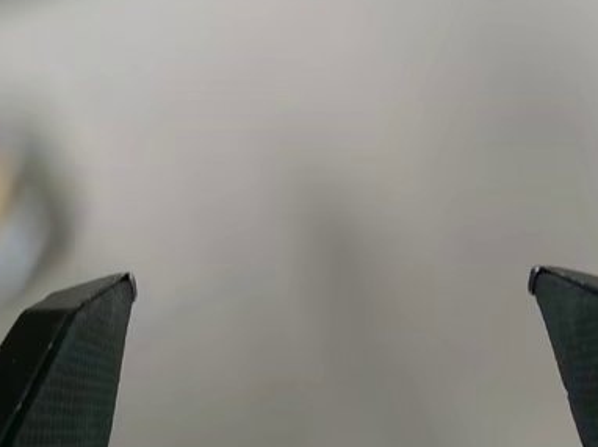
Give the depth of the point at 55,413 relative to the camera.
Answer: It's about 6.8 cm away.
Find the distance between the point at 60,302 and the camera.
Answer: Estimated at 8.3 cm.
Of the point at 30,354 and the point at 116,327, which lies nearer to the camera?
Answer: The point at 30,354, by the look of it.
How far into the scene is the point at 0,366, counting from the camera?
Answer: 6.7 cm, roughly.
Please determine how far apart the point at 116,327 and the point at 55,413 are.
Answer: About 2.8 cm apart.
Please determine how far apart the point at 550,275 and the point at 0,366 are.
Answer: Looks like 8.3 cm.
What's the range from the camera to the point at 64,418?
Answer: That's 7.0 cm.
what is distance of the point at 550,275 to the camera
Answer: 10.3 cm from the camera.
